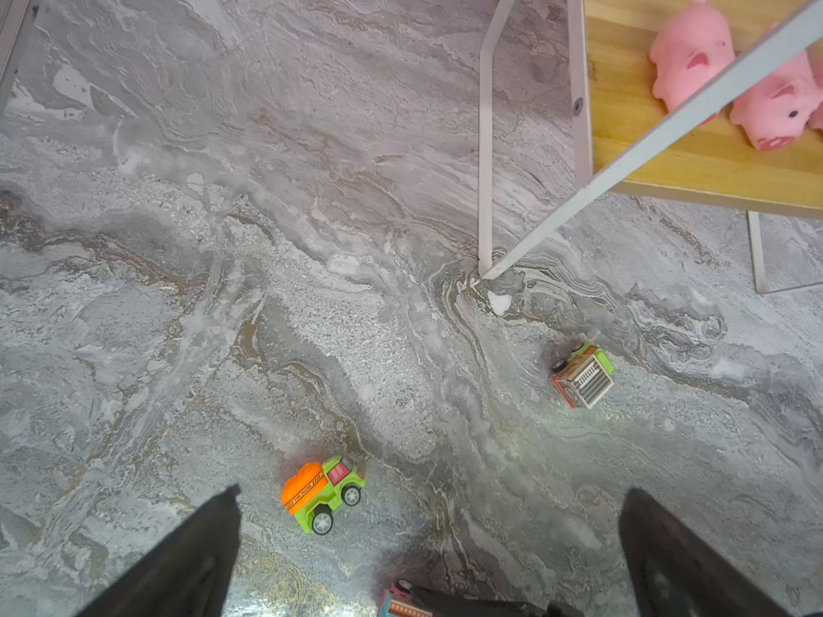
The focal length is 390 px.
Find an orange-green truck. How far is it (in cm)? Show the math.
Pixel: (327, 484)
Edge pixels: (300, 469), (338, 508)
Apparent span = √((338 - 300)² + (508 - 469)²) = 54 px
Actual span ≈ 3.4 cm
Depth = focal length × actual span / apparent span = 390 × 3.4 / 54 = 24.6 cm
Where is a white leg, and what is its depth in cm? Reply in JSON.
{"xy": [483, 173], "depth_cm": 34.6}
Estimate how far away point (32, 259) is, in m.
0.266
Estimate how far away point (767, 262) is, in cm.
39.2
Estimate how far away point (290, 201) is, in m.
0.309
